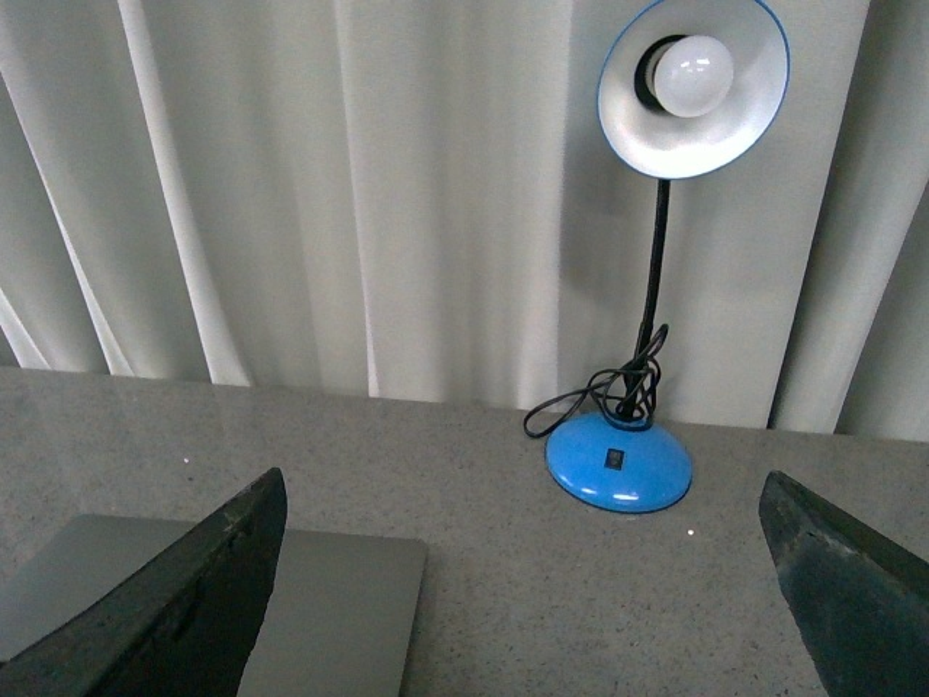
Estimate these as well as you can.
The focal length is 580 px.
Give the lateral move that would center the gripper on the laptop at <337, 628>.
Left 3.8 inches.
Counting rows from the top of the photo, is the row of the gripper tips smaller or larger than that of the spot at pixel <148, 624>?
Smaller.
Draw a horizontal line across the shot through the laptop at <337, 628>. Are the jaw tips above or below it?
Above.
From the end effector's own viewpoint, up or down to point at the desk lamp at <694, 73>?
Up.
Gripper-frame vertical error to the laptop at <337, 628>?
Down 11.5 inches.
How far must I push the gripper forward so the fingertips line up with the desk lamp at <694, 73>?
About 12.5 inches.
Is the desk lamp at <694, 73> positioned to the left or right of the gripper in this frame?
Right.
